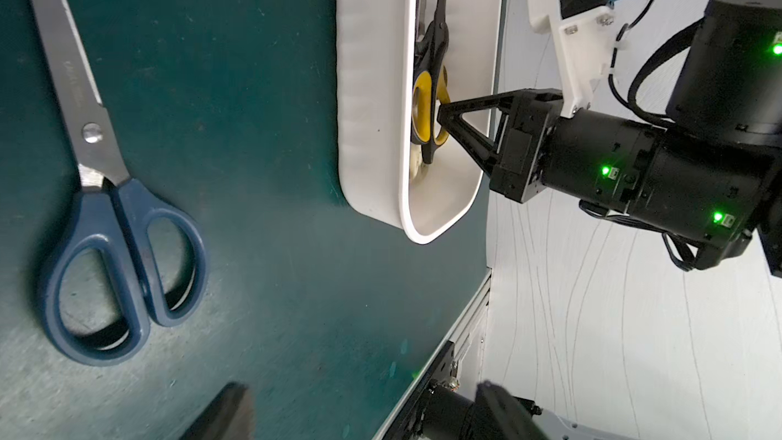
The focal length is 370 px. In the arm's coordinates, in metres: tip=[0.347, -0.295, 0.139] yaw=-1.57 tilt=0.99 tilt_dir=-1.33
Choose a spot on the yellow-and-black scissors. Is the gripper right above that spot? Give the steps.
Yellow-and-black scissors: at (431, 46)
Where the gripper would land: (139, 282)
Offset right in the picture ≈ 0.234 m
Offset up in the picture ≈ 0.105 m
Picture right, in the arm's axes = (cos(yaw), sin(yaw)) = (cos(-1.57), sin(-1.57)) = (0.001, -1.000)
Picture up, in the arm's axes = (-sin(yaw), cos(yaw)) = (1.000, 0.001)
Move = offset right * picture right + offset up * picture up = 0.234 * (0.001, -1.000) + 0.105 * (1.000, 0.001) = (0.105, -0.234) m
Goal = tip + move = (0.347, -0.295) + (0.105, -0.234) = (0.452, -0.529) m
Distance to move = sqrt(0.105^2 + (-0.234)^2) = 0.256 m
Lined up (within 0.02 m)? 0.256 >= 0.02, so no
